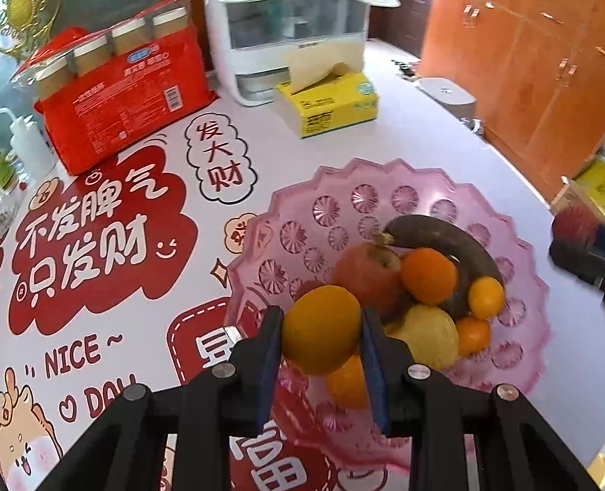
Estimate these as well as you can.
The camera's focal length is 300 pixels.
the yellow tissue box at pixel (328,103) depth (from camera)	379 mm
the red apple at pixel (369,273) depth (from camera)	228 mm
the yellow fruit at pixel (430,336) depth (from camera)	187 mm
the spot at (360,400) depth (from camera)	181 mm
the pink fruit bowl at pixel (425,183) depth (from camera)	283 mm
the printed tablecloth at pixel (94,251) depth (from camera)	312 mm
